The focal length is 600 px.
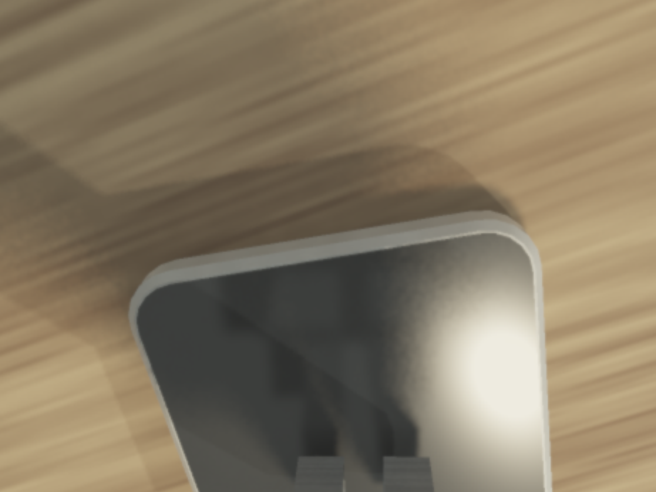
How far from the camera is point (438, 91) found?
103mm

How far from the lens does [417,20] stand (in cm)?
9.9

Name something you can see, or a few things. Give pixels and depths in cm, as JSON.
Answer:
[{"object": "phone", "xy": [364, 393], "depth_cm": 11.7}]

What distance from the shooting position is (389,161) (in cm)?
10.8

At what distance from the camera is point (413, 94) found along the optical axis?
0.10 meters

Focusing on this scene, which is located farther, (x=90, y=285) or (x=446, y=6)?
(x=90, y=285)

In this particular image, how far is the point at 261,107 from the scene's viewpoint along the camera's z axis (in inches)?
4.15

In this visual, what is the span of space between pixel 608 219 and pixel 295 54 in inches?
2.55

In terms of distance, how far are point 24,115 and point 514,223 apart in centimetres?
8.8

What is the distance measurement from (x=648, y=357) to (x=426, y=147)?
0.218 ft

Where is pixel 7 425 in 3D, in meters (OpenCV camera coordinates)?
(-0.070, 0.039, 0.133)

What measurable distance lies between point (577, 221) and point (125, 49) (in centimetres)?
8.5

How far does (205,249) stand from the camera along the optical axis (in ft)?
0.38

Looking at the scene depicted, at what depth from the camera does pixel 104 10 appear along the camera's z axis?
0.10 metres

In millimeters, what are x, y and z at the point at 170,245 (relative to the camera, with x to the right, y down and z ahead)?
(-30, 0, 116)

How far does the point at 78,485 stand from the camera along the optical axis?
0.457ft
